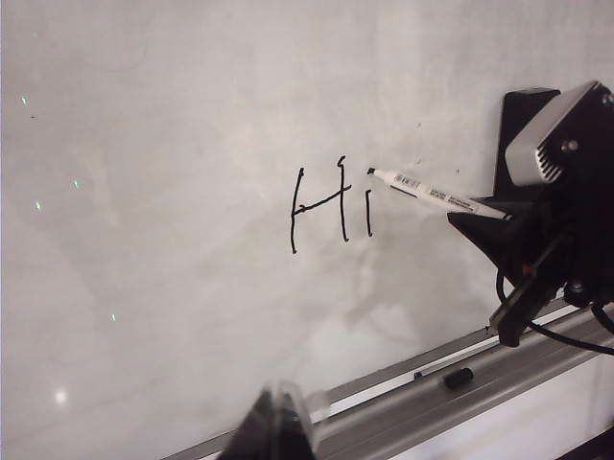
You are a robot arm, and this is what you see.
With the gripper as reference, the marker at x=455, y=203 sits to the right.
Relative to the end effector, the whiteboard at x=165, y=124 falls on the left.
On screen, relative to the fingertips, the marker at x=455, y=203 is higher.
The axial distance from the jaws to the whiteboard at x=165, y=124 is 239 millimeters.
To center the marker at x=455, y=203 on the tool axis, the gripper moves 115 millimeters to the right and 65 millimeters down.
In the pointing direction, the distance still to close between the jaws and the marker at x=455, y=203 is 241 millimeters.
